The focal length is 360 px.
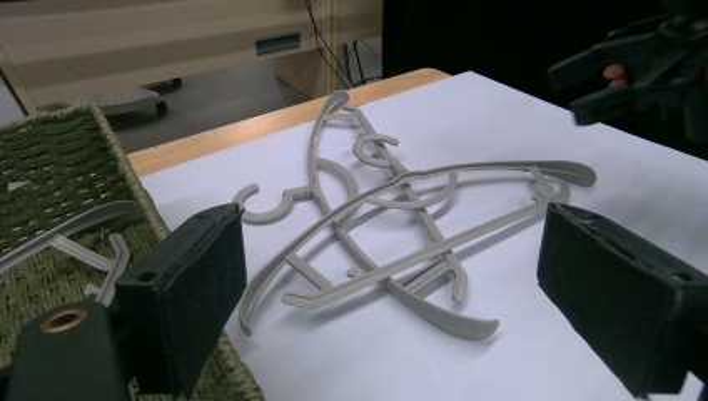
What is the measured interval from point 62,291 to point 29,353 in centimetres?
30.1

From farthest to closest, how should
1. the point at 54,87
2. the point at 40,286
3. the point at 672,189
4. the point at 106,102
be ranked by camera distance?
the point at 106,102, the point at 54,87, the point at 672,189, the point at 40,286

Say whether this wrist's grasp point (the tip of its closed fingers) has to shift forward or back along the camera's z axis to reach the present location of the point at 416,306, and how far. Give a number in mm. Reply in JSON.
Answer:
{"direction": "forward", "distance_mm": 174}

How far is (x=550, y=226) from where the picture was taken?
90 millimetres

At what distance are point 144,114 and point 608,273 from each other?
202.5cm

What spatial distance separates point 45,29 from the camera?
106.4cm

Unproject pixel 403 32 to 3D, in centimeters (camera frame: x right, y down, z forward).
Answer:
(18.8, -65.2, 140.6)

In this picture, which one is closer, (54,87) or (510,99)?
(510,99)

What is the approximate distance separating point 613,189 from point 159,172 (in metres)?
0.535

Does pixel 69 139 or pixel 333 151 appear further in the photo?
pixel 333 151

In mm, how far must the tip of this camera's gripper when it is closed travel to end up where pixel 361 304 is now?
199

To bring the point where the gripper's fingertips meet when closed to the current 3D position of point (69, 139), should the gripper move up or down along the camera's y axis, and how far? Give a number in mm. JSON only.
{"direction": "up", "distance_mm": 57}

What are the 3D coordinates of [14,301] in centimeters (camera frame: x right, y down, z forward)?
(-26.3, 7.8, 27.8)

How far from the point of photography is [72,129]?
292mm

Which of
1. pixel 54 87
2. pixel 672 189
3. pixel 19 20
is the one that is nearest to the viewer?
pixel 672 189

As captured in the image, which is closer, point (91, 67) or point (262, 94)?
point (91, 67)

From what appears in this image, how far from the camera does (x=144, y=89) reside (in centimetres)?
172.8

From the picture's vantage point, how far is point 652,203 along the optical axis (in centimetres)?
40.8

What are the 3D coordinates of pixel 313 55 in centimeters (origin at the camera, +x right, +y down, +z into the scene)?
(-20.7, -71.6, 179.7)

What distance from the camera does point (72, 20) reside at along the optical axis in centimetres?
109.2

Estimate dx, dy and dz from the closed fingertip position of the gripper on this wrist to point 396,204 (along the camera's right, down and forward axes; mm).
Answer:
(33, -3, 254)

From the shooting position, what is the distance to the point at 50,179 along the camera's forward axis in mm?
302

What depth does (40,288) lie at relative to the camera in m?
0.288

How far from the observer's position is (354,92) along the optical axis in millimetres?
649

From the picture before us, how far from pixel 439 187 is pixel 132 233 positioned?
12.63 inches

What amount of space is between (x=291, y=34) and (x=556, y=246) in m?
1.707

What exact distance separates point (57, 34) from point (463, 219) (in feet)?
4.391
